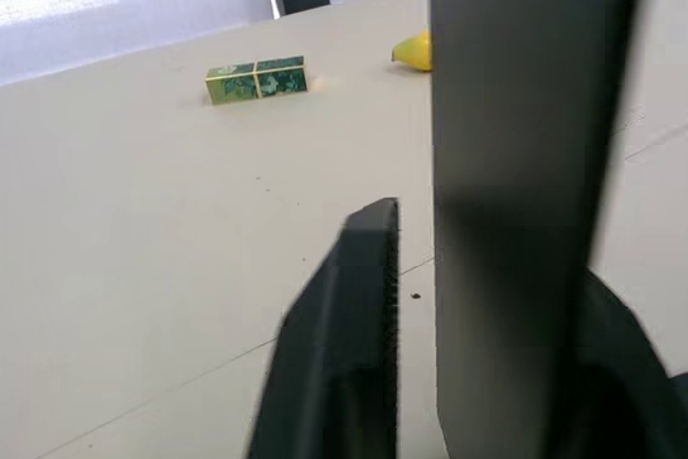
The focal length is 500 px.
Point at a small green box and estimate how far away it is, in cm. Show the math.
Position in the image: (267, 77)
Edge pixels: (208, 87), (304, 73)
Apparent span = √((304 − 208)² + (87 − 73)²) = 97 px
Physical span ≈ 7.1 cm
Distance = focal length × physical span ÷ apparent span = 500 × 7.1 ÷ 97 = 36.6 cm
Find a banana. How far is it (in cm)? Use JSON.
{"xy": [412, 51], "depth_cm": 37.1}
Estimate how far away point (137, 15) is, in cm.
60.0
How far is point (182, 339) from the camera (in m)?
0.190
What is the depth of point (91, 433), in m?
0.162
